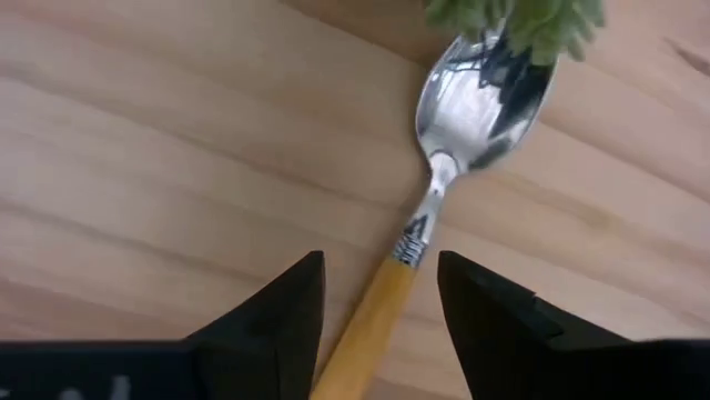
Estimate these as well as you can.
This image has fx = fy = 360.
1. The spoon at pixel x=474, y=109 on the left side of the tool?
No.
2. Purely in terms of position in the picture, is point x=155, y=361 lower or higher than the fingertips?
Lower.
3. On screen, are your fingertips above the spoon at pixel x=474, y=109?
No.
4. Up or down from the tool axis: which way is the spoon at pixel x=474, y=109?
Up.
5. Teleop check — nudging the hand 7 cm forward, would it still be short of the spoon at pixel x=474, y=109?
No.
